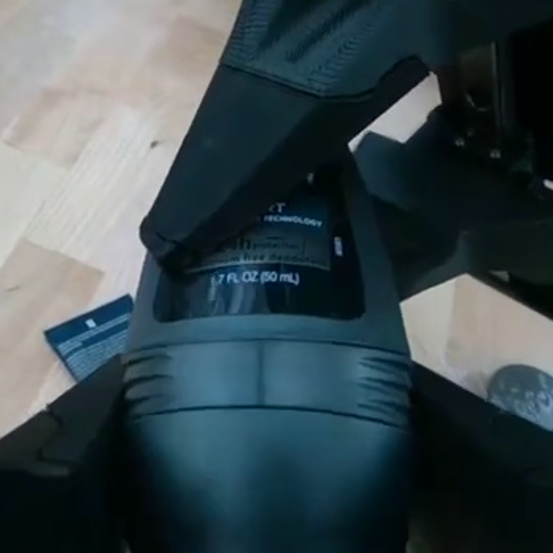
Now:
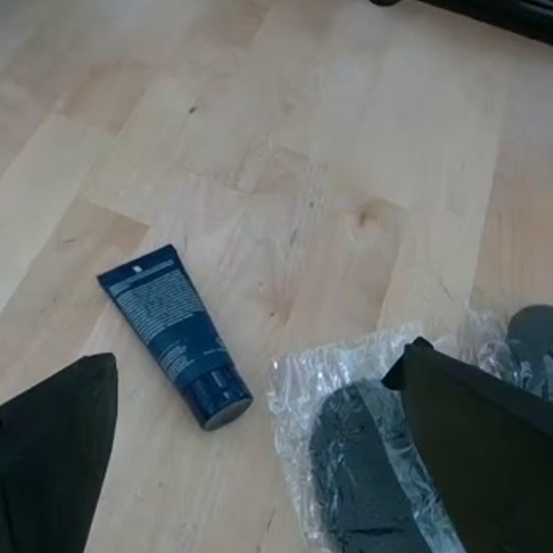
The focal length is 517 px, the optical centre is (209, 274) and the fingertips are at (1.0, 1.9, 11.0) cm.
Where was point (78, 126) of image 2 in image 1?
[27, 158]
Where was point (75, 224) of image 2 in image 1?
[20, 270]
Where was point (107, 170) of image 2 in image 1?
[58, 209]
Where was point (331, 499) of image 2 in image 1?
out of view
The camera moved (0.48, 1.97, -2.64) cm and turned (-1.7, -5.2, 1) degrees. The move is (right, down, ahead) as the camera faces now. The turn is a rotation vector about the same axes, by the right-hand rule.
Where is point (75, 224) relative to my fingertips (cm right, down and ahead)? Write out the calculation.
Match in image 1: (20, 270)
Lens distortion: small
Corrected for the turn = (20, 270) rotated by (1.7, 5.2, -1) degrees = (71, 258)
Parallax in y = 258 − 224 = 34 px
Pixels from centre = 258 − 274 = -16 px
Depth = (focal length × move down − pixels from centre × move ahead) ÷ parallax = (517 × 1.97 − (-16) × (-2.64)) ÷ 34 = (1018.49 − 42.24) ÷ 34 = 976.25 ÷ 34 = 28.7 cm
Right of the camera = (x − centre x) × depth ÷ focal length = (75 − 209) × 28.7 ÷ 517 = -7.4 cm
Down from the camera = (y − centre y) × depth ÷ focal length = (224 − 274) × 28.7 ÷ 517 = -2.8 cm
Offset = (right, down, depth) − fingertips = (-7.4, -2.8, 28.7) − (1.0, 1.9, 11.0) = (-8.4, -4.7, 17.7) cm
Between the fingers? no
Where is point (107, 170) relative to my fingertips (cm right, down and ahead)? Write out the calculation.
Match in image 1: (58, 209)
Lens distortion: small
Corrected for the turn = (58, 209) rotated by (1.7, 5.2, -1) degrees = (106, 197)
Parallax in y = 197 − 170 = 27 px
Pixels from centre = 197 − 274 = -77 px
Depth = (focal length × move down − pixels from centre × move ahead) ÷ parallax = (517 × 1.97 − (-77) × (-2.64)) ÷ 27 = (1018.49 − 203.28) ÷ 27 = 815.21 ÷ 27 = 30.2 cm
Right of the camera = (x − centre x) × depth ÷ focal length = (107 − 209) × 30.2 ÷ 517 = -6.0 cm
Down from the camera = (y − centre y) × depth ÷ focal length = (170 − 274) × 30.2 ÷ 517 = -6.1 cm
Offset = (right, down, depth) − fingertips = (-6.0, -6.1, 30.2) − (1.0, 1.9, 11.0) = (-7.0, -8.0, 19.2) cm
Between the fingers? no
